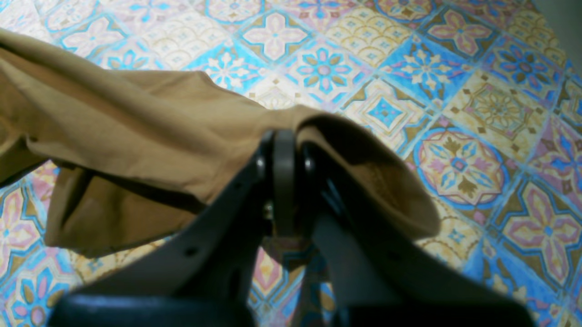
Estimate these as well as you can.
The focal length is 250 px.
Where along the depth axis is the spot at 23,289, counting from the camera? Answer: 20.2 cm.
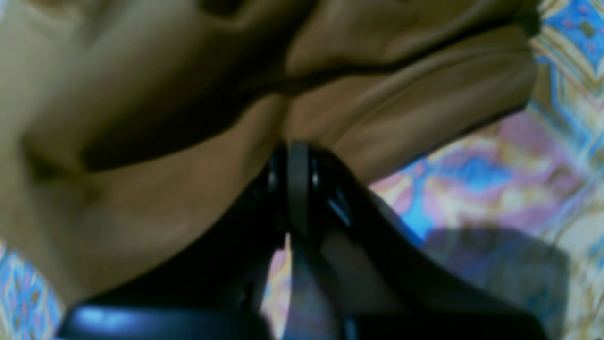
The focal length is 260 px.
Where along the depth axis is the spot at 499,48, counting from the camera? Answer: 9.3 cm.
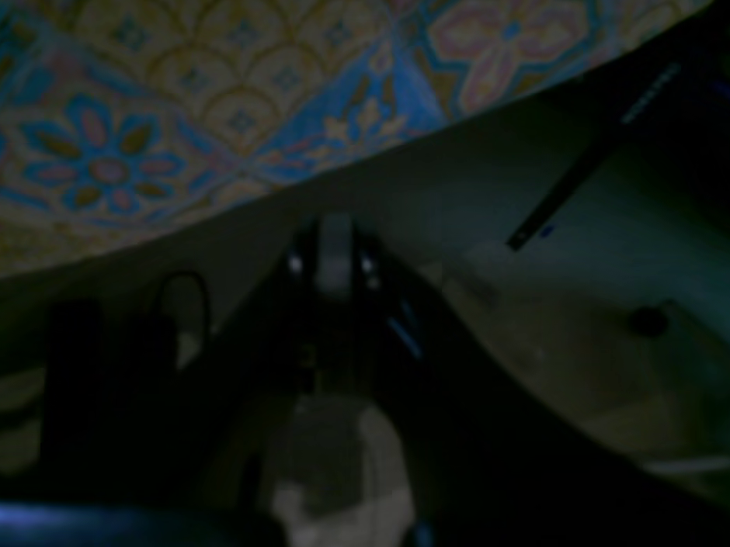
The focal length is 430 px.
Where along the depth axis is the spot at 512,188, counting from the camera? Answer: 95.3 cm.
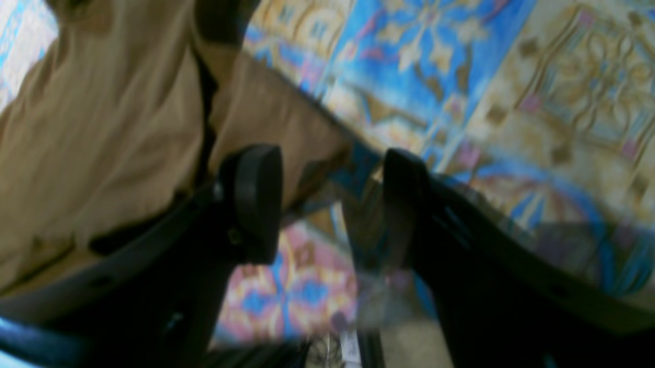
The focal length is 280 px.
Where along the depth axis is the spot at 350,137, counting from the camera? Answer: 16.5 cm.
